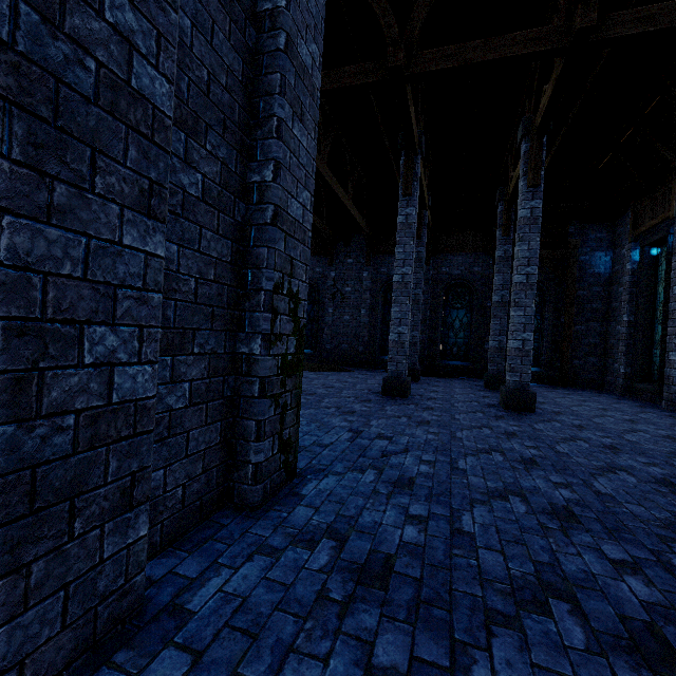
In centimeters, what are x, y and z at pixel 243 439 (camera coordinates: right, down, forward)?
(-82, 88, 293)

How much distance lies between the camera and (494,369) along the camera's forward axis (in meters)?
12.2

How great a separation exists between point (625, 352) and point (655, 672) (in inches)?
564

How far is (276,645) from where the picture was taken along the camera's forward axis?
1.67 m

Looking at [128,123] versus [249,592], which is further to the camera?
[249,592]

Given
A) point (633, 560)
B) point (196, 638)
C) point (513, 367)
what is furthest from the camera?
point (513, 367)

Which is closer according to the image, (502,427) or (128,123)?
(128,123)

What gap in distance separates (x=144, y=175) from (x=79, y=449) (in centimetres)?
131

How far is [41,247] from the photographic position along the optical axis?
128 cm

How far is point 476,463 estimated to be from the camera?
14.6 ft

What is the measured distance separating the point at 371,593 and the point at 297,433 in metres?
1.75

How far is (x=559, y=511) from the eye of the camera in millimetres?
3248

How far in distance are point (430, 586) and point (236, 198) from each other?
10.5ft

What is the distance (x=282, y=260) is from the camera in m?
3.07

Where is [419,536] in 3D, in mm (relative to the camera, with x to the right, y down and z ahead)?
(653, 1580, 2697)

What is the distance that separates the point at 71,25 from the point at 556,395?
540 inches

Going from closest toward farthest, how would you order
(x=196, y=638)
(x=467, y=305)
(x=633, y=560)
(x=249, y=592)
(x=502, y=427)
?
(x=196, y=638) < (x=249, y=592) < (x=633, y=560) < (x=502, y=427) < (x=467, y=305)

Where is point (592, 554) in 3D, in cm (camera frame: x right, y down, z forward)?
(195, 166, 260)

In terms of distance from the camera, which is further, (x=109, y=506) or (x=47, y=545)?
(x=109, y=506)

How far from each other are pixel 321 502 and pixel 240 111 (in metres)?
3.50

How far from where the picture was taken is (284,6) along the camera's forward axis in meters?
2.89

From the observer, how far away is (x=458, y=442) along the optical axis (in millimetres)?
5359

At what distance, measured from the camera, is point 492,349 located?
12.2 meters
